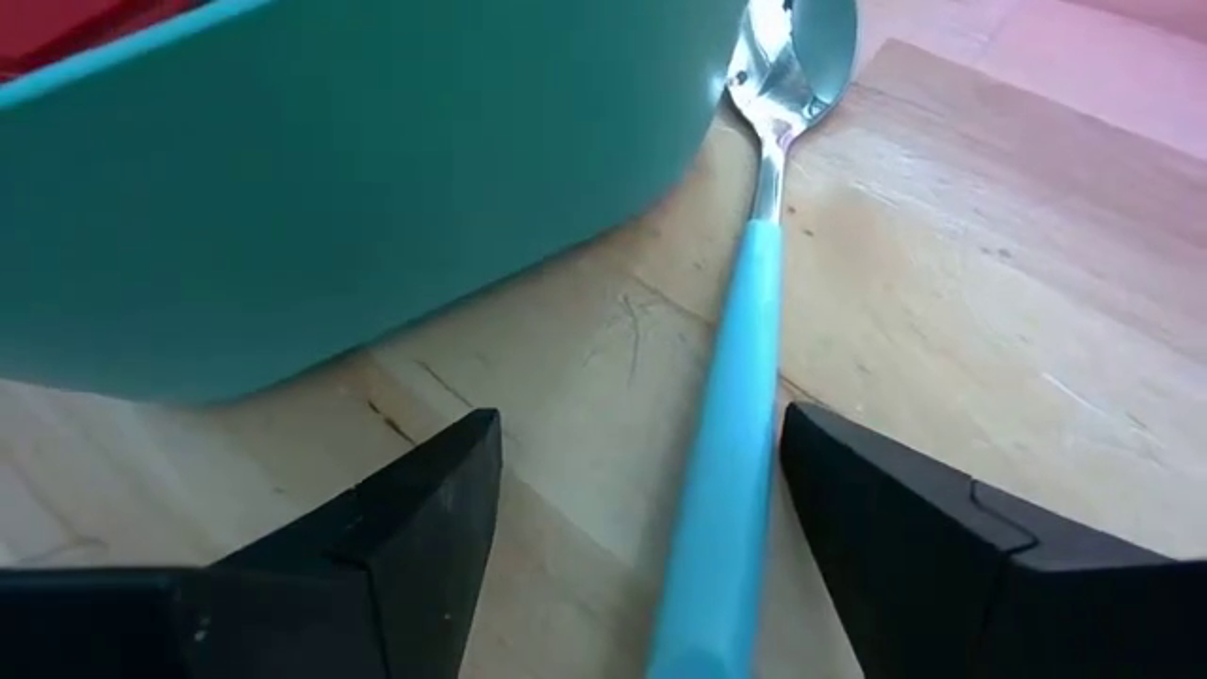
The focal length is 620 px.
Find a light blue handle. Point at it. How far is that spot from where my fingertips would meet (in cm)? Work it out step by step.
Where the fingertips would meet: at (662, 443), depth ≈ 10.9 cm
Light blue handle: at (719, 546), depth ≈ 9.1 cm
Forward = object depth - fingertip depth = 9.1 - 10.9 = -1.8 cm
Right of the fingertips ≈ 0.7 cm
Down from the fingertips ≈ 1.2 cm
Straight-line distance = sqrt(forward^2 + right^2 + down^2) = sqrt((-1.8)^2 + 0.7^2 + 1.2^2) = 2.3 cm
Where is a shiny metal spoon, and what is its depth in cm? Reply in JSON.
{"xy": [794, 55], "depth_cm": 13.6}
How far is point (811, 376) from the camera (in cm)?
11.4
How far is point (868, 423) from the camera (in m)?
0.110
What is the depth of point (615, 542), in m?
0.106
